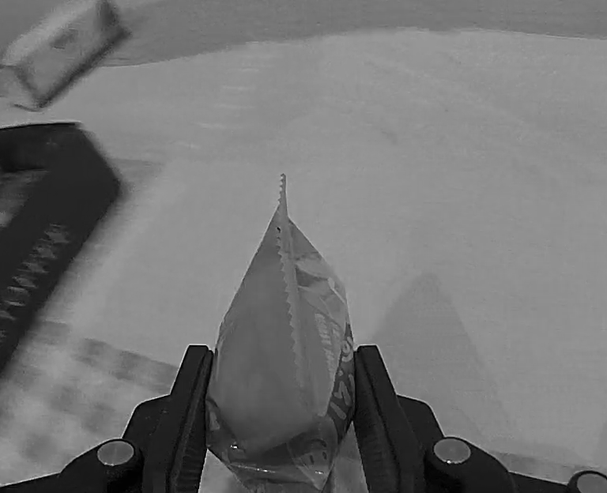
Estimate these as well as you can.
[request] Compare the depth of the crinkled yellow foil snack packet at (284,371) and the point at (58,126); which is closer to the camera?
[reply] the crinkled yellow foil snack packet at (284,371)
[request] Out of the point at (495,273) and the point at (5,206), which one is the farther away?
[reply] the point at (5,206)
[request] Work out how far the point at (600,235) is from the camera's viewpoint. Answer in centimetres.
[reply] 17cm
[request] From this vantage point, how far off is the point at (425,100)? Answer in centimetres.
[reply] 25cm
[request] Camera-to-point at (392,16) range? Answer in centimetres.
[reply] 32cm
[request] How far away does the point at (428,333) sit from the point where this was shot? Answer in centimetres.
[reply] 17cm
